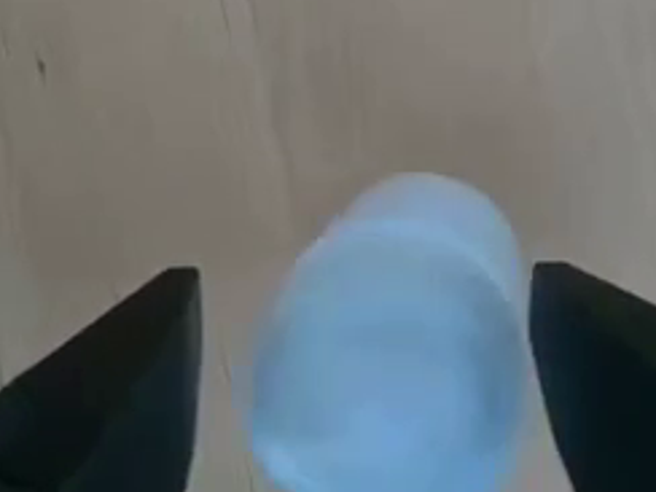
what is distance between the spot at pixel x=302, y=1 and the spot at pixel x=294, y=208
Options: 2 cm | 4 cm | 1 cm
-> 4 cm
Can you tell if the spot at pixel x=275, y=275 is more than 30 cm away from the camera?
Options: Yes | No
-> No
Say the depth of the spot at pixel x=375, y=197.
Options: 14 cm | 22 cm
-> 14 cm
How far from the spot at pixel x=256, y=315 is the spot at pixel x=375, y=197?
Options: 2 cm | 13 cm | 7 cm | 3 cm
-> 3 cm
